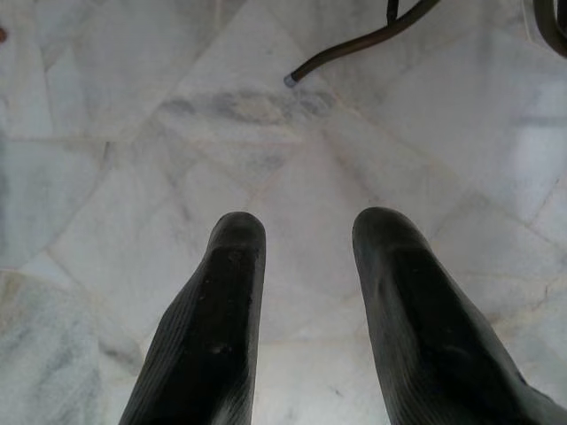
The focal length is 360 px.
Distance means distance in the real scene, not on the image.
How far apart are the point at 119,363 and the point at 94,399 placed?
8.4cm

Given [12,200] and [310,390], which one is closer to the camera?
[310,390]

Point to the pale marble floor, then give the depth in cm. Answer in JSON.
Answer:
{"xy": [134, 177], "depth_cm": 79.4}

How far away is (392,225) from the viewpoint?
0.286 feet

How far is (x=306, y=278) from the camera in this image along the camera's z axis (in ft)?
2.186

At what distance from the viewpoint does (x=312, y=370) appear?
0.633 m

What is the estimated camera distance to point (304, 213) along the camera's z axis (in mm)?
691

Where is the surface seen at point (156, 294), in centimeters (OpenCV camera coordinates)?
(-26.0, 16.2, 73.0)

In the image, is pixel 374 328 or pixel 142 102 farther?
pixel 142 102

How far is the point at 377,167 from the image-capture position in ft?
2.228

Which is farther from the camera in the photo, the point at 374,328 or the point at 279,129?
the point at 279,129

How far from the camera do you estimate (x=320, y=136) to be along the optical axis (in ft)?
2.350

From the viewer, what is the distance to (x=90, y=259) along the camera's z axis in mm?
778

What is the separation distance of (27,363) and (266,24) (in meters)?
0.898

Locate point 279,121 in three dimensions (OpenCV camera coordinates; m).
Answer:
(-0.010, -0.193, 0.744)

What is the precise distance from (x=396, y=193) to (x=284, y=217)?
21.4cm

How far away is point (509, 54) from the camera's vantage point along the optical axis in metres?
0.669

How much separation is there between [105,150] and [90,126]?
3.10 inches
